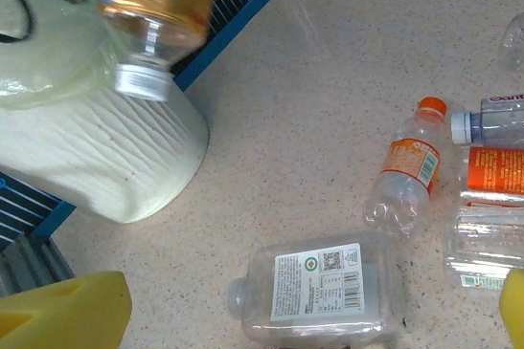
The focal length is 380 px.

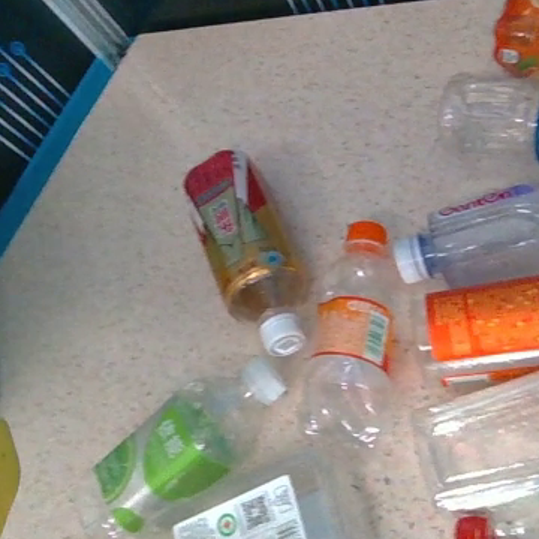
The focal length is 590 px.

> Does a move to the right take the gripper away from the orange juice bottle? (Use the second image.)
yes
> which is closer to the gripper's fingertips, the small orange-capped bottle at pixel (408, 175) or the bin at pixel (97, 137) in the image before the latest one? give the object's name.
the small orange-capped bottle
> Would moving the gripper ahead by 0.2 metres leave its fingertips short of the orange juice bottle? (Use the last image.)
yes
